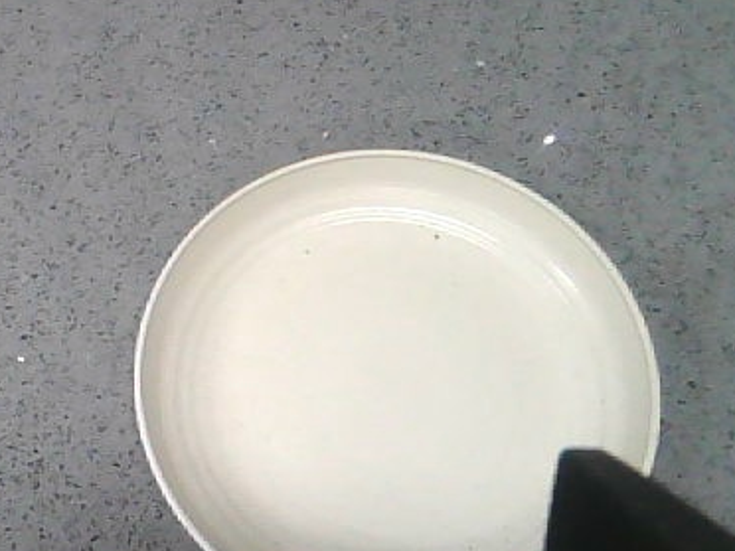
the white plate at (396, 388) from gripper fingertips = 268 mm
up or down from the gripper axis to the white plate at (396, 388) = down
